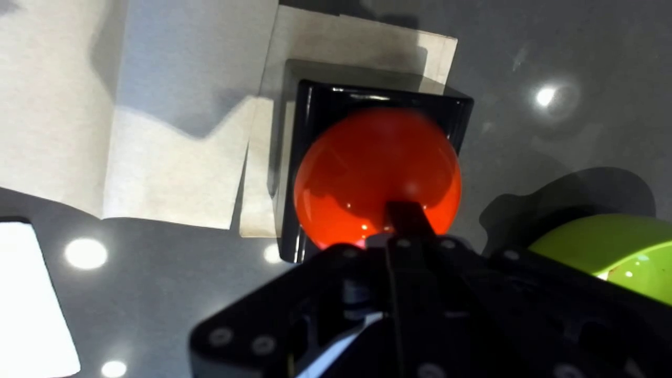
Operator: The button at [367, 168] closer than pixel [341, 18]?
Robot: Yes
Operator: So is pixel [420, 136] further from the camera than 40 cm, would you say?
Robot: No
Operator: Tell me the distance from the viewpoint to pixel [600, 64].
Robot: That's 29.4 cm.
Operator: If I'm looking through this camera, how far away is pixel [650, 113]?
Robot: Close to 32.4 cm.
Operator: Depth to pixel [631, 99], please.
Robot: I'd say 31.4 cm.
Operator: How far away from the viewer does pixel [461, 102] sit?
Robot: The depth is 19.8 cm.
